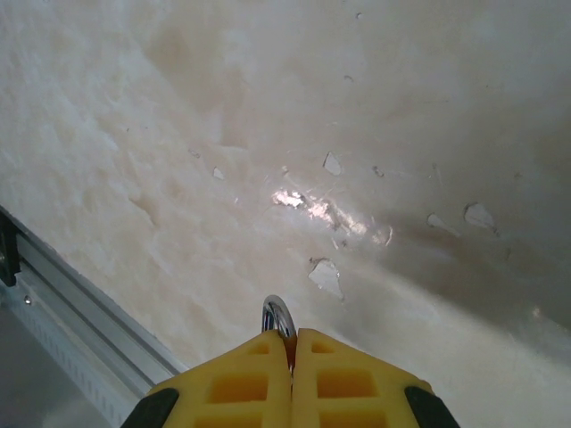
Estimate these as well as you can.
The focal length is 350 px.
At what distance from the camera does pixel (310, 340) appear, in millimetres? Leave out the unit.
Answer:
84
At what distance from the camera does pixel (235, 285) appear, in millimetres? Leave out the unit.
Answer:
162
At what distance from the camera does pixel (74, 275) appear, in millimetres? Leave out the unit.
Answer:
264
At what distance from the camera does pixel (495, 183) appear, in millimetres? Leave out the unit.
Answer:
93
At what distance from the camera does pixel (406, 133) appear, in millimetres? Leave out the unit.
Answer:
103
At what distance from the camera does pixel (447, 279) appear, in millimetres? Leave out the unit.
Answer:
107
